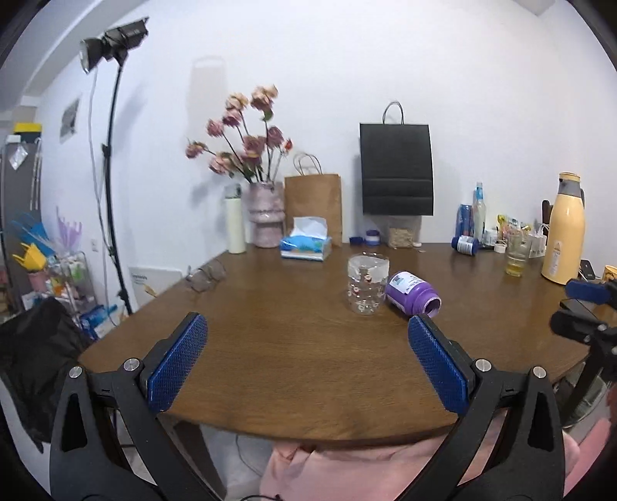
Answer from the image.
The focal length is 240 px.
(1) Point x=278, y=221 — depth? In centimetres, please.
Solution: The depth of point x=278, y=221 is 86.0 cm.
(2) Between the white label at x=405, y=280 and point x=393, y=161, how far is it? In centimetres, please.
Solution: The distance separating point x=393, y=161 and the white label at x=405, y=280 is roughly 51.8 cm.
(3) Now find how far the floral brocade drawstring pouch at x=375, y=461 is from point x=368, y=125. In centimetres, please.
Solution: I don't see the floral brocade drawstring pouch anywhere in the frame.
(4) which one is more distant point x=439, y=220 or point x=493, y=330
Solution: When point x=439, y=220 and point x=493, y=330 are compared by camera distance, the farther is point x=439, y=220.
